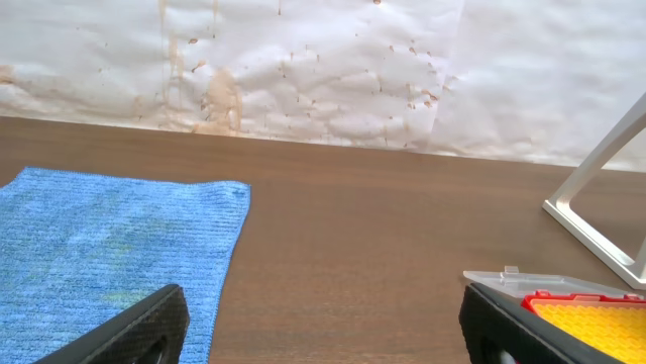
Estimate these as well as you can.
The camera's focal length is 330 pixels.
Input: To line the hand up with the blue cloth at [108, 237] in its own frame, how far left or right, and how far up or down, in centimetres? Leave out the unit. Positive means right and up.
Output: (-22.9, -12.8)
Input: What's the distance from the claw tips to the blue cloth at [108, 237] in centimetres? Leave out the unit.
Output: 32.6
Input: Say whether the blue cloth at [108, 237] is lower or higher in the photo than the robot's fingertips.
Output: higher
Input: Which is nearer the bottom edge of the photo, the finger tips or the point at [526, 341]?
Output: the point at [526, 341]
